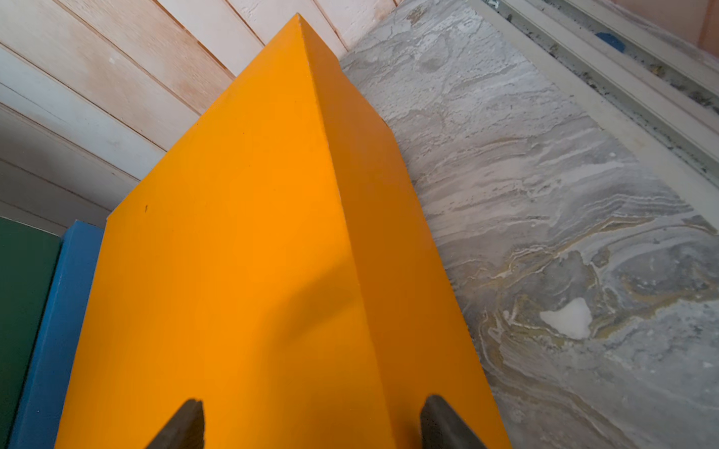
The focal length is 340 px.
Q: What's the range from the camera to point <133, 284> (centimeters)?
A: 22.4 cm.
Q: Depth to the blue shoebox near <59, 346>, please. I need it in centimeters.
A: 27.4 cm.
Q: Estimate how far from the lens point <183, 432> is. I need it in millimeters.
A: 76 mm.
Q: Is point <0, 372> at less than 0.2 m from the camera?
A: No.
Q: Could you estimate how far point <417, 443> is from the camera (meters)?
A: 0.104 m.
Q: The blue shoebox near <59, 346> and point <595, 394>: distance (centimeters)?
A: 39.5 cm.
